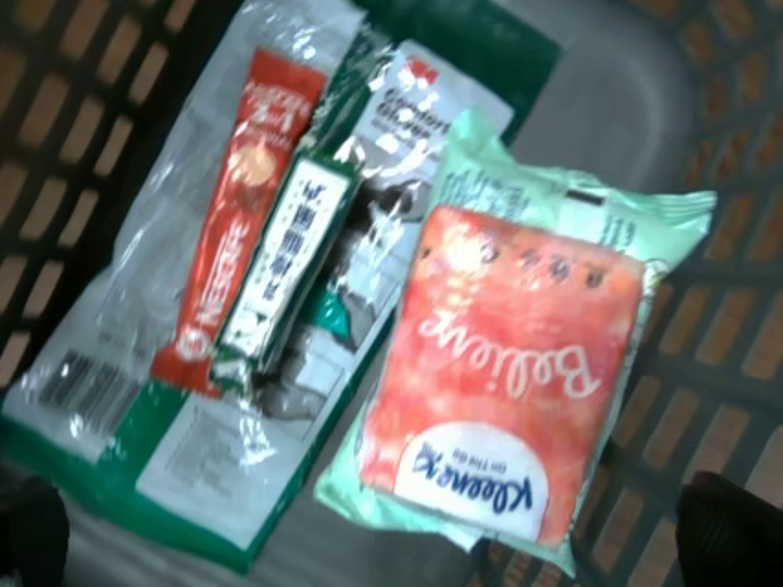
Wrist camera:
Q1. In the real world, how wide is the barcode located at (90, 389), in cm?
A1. Around 3.6cm, I'd say.

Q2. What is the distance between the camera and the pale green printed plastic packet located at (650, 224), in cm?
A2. Its depth is about 16.7cm.

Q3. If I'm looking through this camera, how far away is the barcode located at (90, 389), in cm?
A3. Approximately 26.7cm.

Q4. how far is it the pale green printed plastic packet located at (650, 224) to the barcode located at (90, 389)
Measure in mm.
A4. Close to 237mm.

